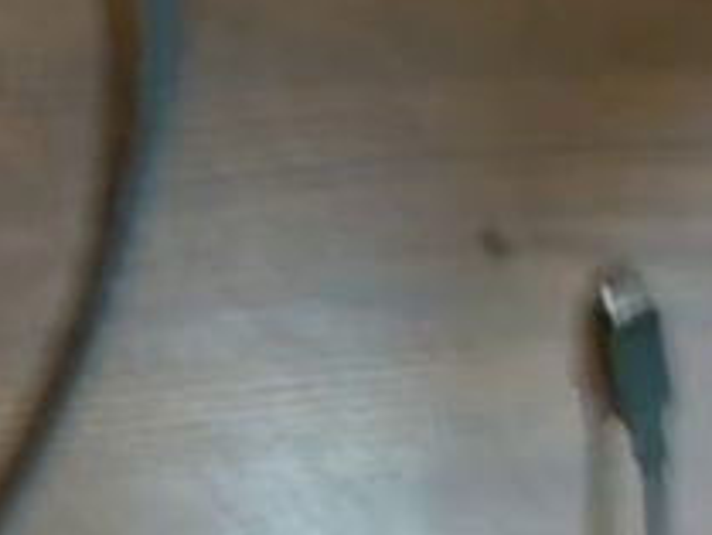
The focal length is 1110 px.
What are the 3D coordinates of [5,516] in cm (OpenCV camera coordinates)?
(-5.8, 4.1, 17.8)

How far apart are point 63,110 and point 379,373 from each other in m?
0.08

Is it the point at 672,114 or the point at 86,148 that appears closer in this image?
the point at 86,148

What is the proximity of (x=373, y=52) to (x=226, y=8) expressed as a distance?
1.02 inches

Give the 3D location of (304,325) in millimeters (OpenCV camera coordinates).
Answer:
(-9, 10, 189)

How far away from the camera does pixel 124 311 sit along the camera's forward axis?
0.565 feet

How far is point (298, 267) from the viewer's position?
183mm

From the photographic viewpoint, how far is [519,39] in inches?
7.25

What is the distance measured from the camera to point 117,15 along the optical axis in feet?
0.49

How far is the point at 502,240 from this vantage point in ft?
0.66

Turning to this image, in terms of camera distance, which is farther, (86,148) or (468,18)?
(468,18)

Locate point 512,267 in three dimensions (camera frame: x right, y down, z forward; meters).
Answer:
(0.027, 0.000, 0.205)

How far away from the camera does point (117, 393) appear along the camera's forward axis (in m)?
0.18

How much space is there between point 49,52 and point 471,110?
7.2 cm

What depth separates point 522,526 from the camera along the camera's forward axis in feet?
0.78

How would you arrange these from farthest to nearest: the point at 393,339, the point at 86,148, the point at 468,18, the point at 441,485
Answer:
the point at 441,485, the point at 393,339, the point at 468,18, the point at 86,148

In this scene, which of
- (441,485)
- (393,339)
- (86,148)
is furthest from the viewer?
(441,485)

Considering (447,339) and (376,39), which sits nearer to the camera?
(376,39)

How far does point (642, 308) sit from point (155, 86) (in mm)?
113

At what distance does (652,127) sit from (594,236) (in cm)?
2.2

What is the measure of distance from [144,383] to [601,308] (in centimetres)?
9.1

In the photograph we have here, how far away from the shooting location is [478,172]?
0.19 m

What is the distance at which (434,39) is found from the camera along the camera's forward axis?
176 millimetres
